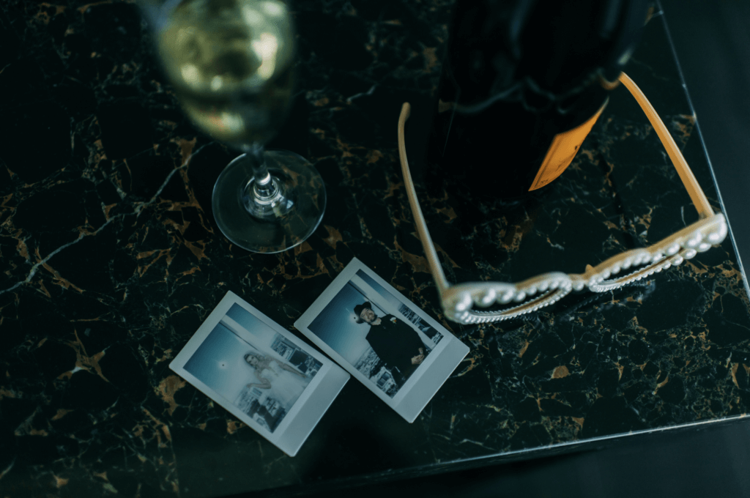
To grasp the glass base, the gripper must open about 3 inches.
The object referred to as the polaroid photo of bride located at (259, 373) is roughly 3 inches long.
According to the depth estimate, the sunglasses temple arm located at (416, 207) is 13 inches from the camera.
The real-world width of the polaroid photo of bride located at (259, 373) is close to 2 inches.
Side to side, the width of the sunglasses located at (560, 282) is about 6 inches.
